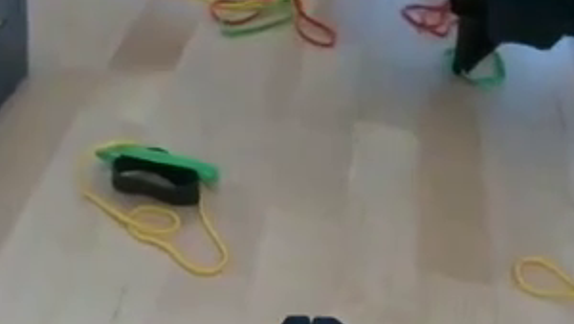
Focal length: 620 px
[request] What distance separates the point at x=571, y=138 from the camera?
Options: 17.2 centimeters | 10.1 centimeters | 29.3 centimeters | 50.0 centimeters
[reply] 50.0 centimeters
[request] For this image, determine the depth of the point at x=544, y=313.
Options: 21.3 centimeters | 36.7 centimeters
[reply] 36.7 centimeters
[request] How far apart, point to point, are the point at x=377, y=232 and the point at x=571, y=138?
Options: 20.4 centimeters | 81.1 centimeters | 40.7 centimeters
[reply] 20.4 centimeters
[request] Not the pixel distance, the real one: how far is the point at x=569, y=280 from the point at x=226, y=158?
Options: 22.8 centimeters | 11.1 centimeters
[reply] 22.8 centimeters
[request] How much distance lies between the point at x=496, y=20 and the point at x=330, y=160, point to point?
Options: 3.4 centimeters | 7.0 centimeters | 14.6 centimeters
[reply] 14.6 centimeters
